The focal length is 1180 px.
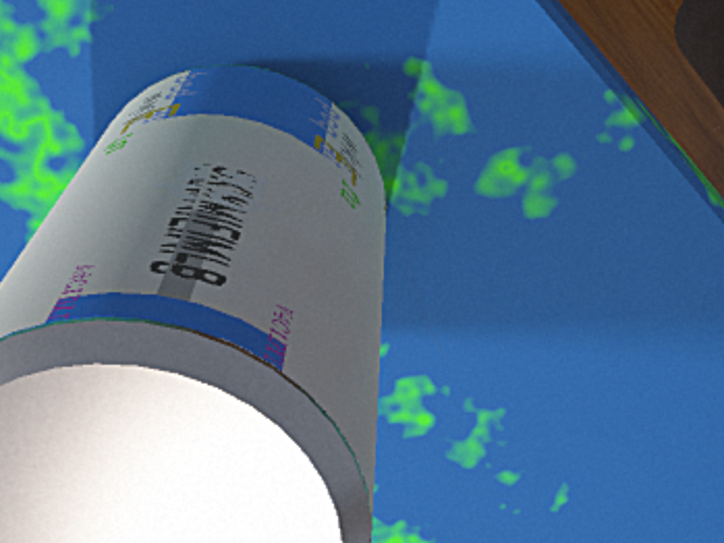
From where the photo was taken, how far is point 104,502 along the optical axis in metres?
0.157

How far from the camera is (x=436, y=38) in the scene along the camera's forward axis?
25.2 cm

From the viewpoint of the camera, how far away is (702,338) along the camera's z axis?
0.282m

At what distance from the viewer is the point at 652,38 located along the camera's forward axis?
44.17 inches

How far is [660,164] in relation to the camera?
0.262 metres

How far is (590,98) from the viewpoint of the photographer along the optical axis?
25.6cm

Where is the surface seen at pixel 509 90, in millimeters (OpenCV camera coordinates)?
(32, -40, 256)

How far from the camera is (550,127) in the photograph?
0.852 ft

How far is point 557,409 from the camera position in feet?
0.957
